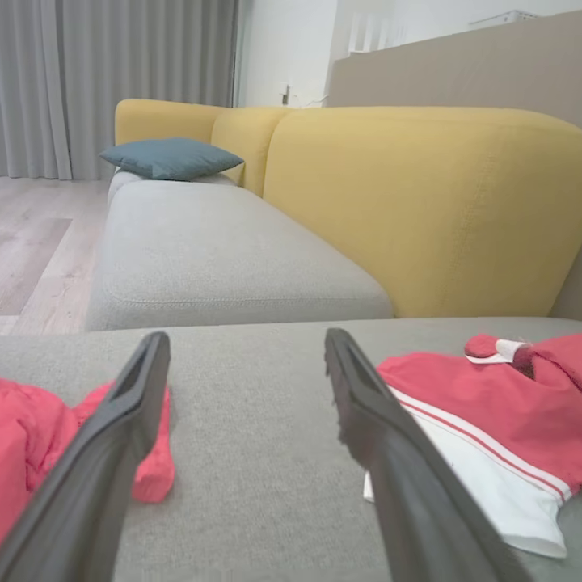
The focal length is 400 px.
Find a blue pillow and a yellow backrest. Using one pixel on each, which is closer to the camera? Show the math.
Blue pillow: pixel (175, 158), depth ≈ 165.0 cm
Yellow backrest: pixel (444, 192), depth ≈ 69.4 cm
Compare the depths: 69.4 < 165.0
Answer: yellow backrest
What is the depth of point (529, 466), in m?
0.296
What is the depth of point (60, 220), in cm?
224.6
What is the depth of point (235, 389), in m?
0.367
